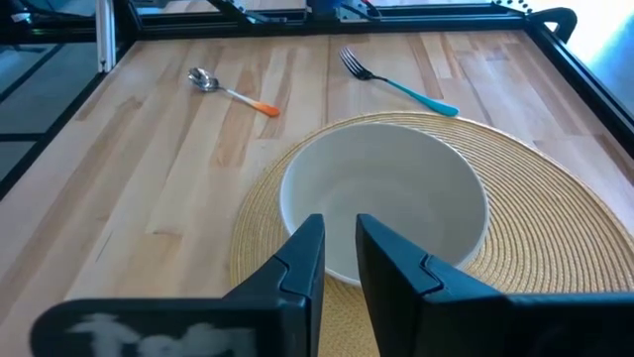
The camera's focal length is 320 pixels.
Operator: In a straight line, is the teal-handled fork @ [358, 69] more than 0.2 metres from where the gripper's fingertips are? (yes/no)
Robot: yes
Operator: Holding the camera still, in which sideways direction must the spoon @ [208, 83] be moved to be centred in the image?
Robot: right
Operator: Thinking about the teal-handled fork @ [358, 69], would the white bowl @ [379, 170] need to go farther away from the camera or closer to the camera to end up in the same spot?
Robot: farther
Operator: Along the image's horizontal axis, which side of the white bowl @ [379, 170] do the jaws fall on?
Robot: left
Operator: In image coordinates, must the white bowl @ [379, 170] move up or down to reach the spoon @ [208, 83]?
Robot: up
